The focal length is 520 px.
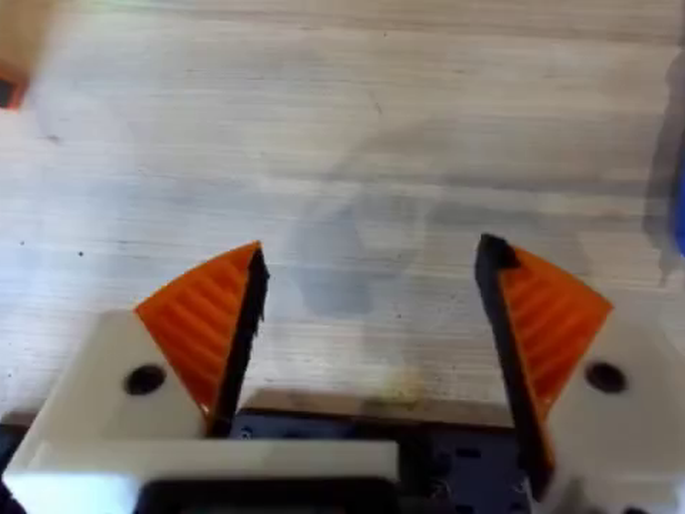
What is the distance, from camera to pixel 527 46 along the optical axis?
1.001 ft

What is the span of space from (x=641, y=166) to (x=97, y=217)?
13.43 inches

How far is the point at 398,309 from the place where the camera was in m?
0.34

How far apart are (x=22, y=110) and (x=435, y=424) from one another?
331mm

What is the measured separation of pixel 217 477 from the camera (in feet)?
0.35

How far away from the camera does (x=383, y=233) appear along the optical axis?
32.9cm

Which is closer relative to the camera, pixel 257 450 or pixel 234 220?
pixel 257 450

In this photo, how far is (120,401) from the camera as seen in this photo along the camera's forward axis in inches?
4.93

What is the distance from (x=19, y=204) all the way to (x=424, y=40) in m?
0.28

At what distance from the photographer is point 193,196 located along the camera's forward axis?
1.095 ft

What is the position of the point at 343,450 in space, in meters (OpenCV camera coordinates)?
(0.000, 0.042, 0.114)

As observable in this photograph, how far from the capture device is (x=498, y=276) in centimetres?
18.5

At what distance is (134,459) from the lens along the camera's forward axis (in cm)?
11.1

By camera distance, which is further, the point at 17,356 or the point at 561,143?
the point at 17,356

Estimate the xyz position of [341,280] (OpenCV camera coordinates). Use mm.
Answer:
(0, 15, 336)

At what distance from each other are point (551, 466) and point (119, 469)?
0.10m

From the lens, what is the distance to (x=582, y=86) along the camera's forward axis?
306 millimetres

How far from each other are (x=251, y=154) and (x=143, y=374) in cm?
21.5

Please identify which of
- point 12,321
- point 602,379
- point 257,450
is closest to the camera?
point 257,450

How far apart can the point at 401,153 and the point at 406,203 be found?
0.03 m

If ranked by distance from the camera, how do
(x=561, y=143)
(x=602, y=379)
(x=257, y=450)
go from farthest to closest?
1. (x=561, y=143)
2. (x=602, y=379)
3. (x=257, y=450)

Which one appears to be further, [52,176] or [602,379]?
[52,176]

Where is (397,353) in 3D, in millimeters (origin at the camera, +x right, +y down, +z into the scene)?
(36, 63, 341)
